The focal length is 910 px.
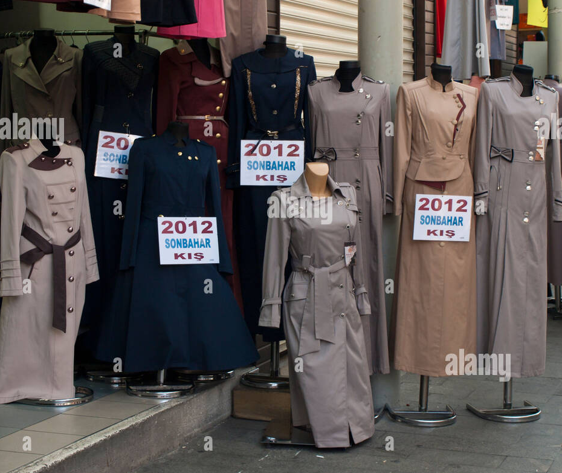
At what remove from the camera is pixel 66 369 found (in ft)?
16.0

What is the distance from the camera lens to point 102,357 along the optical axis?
16.9 feet

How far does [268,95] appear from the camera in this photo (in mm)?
5354

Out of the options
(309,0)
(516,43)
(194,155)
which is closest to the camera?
(194,155)

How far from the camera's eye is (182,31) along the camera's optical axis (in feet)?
16.5

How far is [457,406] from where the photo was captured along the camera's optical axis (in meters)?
5.65

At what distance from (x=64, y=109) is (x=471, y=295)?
2.63m

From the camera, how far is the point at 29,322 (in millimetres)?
4802

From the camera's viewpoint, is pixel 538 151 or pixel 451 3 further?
pixel 451 3

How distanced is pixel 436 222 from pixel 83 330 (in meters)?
2.18

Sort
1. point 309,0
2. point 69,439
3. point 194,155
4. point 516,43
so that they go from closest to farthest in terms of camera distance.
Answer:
point 69,439, point 194,155, point 309,0, point 516,43

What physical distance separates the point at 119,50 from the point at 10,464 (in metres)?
2.56

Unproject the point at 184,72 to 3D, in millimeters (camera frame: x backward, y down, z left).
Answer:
(-5462, -979, 575)

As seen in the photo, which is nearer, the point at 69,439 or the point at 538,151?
the point at 69,439

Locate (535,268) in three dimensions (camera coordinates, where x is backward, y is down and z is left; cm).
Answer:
(-523, 18, -146)

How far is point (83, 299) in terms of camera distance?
195 inches

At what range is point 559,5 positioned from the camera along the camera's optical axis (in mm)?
9900

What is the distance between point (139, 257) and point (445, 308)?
1743mm

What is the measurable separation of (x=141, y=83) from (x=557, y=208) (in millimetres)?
2602

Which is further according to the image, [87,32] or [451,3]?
[451,3]

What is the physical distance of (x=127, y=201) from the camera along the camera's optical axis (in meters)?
5.08

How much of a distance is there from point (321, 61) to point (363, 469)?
14.5 feet

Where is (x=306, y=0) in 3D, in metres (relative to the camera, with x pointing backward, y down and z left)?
(-7.73, -2.00, -0.22)
